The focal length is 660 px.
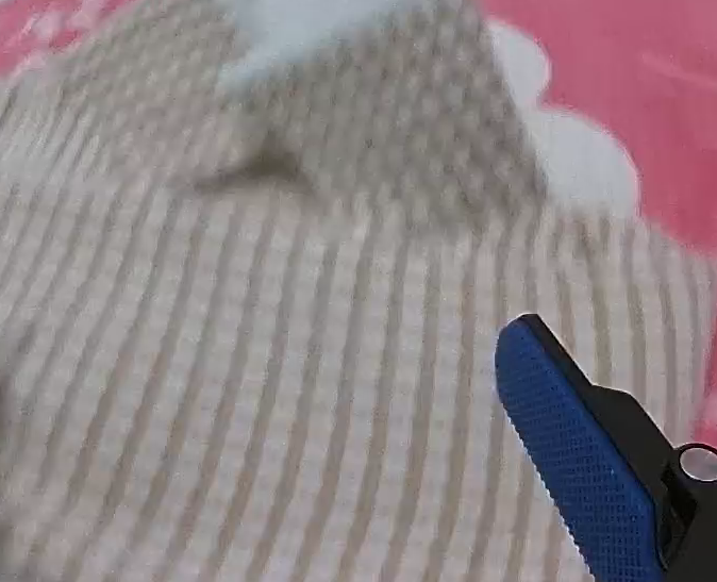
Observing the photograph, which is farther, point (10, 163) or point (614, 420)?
point (10, 163)

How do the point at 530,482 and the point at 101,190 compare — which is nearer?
the point at 530,482

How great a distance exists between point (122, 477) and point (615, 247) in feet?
0.639

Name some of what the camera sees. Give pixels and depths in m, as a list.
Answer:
- collar (347, 26): 0.248 m

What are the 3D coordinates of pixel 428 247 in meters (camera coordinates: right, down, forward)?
(0.026, -0.016, 0.246)

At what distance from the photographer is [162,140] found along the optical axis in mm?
274

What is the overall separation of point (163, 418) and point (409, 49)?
163mm

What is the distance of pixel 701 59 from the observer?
1.131ft

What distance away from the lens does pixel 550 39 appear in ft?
1.155

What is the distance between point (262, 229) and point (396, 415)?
0.086 m

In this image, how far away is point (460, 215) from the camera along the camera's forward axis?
256 millimetres

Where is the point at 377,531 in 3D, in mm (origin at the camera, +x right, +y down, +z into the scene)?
(8, 77, 202)

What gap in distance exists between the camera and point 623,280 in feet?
0.767

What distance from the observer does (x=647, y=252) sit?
240mm

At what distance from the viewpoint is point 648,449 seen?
0.272 ft

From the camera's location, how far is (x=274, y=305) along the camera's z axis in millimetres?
231

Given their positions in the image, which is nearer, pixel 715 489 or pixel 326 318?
pixel 715 489

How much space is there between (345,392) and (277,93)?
126mm
